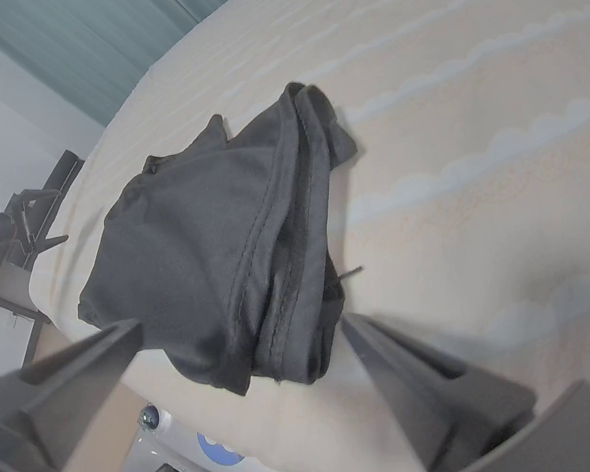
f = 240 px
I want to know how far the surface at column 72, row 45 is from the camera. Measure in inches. 40.1
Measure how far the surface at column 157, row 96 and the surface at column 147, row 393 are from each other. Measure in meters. 0.686
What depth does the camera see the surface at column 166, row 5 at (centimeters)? 97.3
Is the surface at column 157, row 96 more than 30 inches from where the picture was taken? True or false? false
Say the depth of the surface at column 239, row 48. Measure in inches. 13.9
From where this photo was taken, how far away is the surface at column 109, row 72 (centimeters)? 133.4
